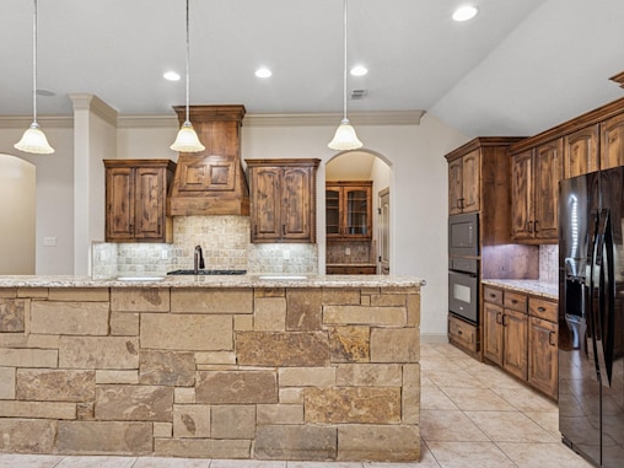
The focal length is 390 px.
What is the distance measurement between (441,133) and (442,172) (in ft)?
1.68

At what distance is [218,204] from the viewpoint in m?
4.63

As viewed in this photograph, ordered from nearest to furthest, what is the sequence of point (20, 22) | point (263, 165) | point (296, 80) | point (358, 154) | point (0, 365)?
point (0, 365)
point (20, 22)
point (296, 80)
point (263, 165)
point (358, 154)

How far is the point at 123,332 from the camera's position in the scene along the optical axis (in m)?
2.27

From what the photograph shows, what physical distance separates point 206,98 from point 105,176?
5.34 ft

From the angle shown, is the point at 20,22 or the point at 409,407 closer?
the point at 409,407

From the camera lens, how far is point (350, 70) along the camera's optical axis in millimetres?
3911

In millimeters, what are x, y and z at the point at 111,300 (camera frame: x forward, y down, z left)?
(2284, 409, 1238)

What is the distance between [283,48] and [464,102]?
227 centimetres

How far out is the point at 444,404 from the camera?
3.22 meters

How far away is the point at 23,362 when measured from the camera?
225 cm

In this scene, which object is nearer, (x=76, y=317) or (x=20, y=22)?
(x=76, y=317)

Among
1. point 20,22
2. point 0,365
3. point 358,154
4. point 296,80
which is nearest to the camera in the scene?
point 0,365

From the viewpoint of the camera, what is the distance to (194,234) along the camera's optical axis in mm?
5084

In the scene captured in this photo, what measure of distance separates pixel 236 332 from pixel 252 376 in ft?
0.93

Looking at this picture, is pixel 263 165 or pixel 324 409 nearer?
pixel 324 409

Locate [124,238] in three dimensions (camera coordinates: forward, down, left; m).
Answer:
(4.68, 0.06, 2.35)

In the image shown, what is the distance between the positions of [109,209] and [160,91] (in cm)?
160

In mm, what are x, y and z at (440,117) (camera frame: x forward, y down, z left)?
(5128, -1490, -1626)

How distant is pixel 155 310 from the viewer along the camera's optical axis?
2293 millimetres

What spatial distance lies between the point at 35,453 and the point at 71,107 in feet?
13.2

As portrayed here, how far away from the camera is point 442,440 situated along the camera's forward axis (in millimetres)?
2630

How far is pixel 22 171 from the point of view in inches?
271
